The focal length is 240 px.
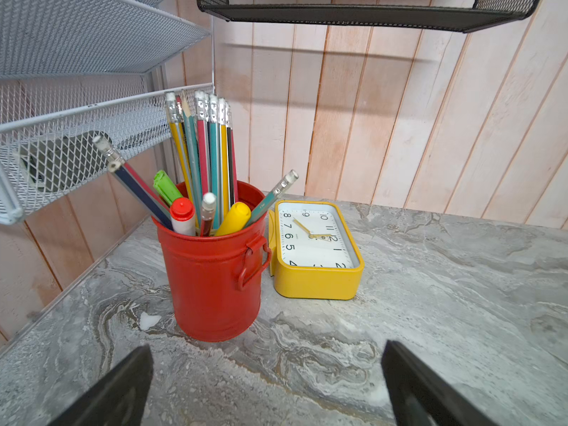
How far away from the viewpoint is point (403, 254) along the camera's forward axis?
353mm

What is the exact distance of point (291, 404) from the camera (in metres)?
0.185

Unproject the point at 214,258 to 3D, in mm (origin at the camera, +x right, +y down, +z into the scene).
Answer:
(-50, 31, 167)

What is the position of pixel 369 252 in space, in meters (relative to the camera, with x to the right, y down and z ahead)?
(0.120, 0.053, 0.350)

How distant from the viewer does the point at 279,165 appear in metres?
0.457

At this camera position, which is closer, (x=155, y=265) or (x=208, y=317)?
(x=208, y=317)

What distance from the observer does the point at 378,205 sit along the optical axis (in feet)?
1.517

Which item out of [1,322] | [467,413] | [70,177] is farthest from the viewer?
[1,322]

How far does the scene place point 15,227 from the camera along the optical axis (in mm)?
233

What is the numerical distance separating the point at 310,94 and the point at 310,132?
0.184 feet

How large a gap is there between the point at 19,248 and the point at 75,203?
78 millimetres

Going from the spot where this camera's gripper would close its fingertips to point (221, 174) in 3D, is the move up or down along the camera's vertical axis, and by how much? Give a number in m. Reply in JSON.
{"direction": "up", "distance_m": 0.080}

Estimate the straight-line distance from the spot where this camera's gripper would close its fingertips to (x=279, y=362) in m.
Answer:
0.135

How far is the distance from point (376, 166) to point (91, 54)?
17.00 inches

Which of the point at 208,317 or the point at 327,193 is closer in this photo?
the point at 208,317

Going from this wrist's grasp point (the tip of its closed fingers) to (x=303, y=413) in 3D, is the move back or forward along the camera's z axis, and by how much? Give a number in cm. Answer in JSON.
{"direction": "forward", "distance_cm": 8.7}

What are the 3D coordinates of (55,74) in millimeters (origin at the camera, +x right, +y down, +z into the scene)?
(-231, -132, 229)

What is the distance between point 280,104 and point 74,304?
38.4 cm

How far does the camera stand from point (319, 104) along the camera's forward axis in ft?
1.363

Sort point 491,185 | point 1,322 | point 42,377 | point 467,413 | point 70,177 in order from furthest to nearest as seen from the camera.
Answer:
1. point 491,185
2. point 1,322
3. point 42,377
4. point 70,177
5. point 467,413

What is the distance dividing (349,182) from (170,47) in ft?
1.149

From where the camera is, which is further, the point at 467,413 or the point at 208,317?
the point at 208,317

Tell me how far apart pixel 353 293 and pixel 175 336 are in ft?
0.616

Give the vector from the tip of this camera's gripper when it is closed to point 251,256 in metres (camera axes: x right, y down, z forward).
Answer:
(-0.019, -0.021, 0.089)

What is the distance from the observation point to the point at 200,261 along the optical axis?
16.5cm

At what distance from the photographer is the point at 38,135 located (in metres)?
0.138

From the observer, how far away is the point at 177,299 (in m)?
0.197
